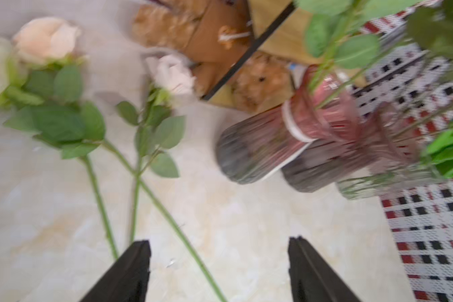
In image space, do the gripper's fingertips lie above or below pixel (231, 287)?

The gripper's fingertips appear above pixel (231, 287) in the picture.

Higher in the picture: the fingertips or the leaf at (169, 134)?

In the picture, the leaf at (169, 134) appears higher than the fingertips.

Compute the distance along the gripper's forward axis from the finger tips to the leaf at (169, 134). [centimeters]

25.2 centimeters forward.

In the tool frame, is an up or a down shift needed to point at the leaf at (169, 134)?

Shift down.

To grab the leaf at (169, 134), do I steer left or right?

That's left.

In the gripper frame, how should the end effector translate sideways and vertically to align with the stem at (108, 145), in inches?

The gripper should go 6.2 inches to the left and 3.4 inches down.

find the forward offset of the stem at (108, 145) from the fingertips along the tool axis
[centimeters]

21.6 centimeters in the pointing direction.

